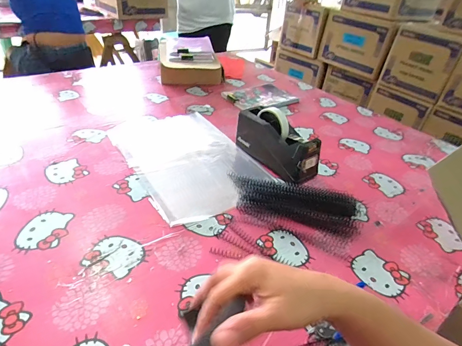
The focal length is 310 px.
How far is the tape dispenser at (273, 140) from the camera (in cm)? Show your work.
Edges: (239, 113), (318, 172)
Real size ≈ 21.9 cm
Size in the image = √((318 − 239)² + (172 − 113)²) = 99 px
Distance from the camera = focal length × real size ÷ size in the image = 310 × 21.9 ÷ 99 = 68.6 cm
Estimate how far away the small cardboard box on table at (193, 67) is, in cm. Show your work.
Edges: (159, 61), (219, 62)
Real size ≈ 22.5 cm
Size in the image = √((219 − 159)² + (62 − 61)²) = 60 px
Distance from the camera = focal length × real size ÷ size in the image = 310 × 22.5 ÷ 60 = 116.2 cm
